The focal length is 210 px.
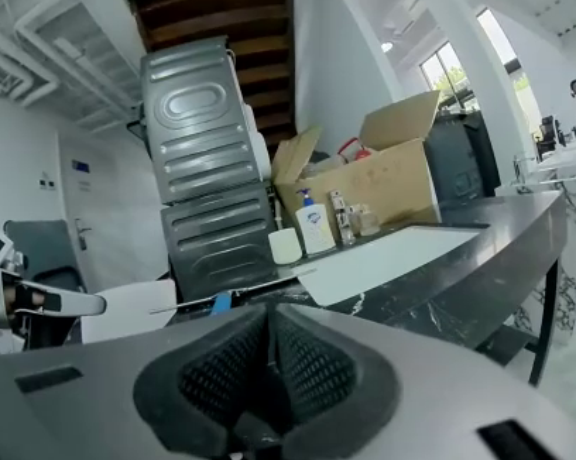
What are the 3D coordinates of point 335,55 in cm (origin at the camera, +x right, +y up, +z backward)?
(39.4, 131.9, -129.9)

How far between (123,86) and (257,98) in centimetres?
165.3

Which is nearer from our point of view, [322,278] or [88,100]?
[322,278]

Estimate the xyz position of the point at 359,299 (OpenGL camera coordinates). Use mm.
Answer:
(108, -107, -317)

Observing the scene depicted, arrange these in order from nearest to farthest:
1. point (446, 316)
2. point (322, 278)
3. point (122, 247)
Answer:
point (446, 316), point (322, 278), point (122, 247)

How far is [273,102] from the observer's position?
6.611 ft

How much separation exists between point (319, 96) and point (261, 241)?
1.618 metres

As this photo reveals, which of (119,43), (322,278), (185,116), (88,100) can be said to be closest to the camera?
(322,278)

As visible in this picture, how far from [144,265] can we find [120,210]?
0.959 metres

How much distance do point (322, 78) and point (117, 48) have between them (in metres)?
1.860

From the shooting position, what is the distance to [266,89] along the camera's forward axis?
1953 mm

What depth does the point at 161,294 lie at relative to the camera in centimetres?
68.0

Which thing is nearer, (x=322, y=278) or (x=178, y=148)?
(x=322, y=278)

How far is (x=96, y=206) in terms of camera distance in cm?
207.8

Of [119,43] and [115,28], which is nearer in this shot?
[115,28]

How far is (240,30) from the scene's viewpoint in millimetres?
1325

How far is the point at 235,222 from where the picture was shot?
956 mm

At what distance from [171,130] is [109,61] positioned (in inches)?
71.48

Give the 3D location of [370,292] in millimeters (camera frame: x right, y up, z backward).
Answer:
(130, -101, -328)

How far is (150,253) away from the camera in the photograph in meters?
3.275

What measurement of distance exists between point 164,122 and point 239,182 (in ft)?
1.579

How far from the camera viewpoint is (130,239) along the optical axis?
9.050ft

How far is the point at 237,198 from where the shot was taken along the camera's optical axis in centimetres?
94.8
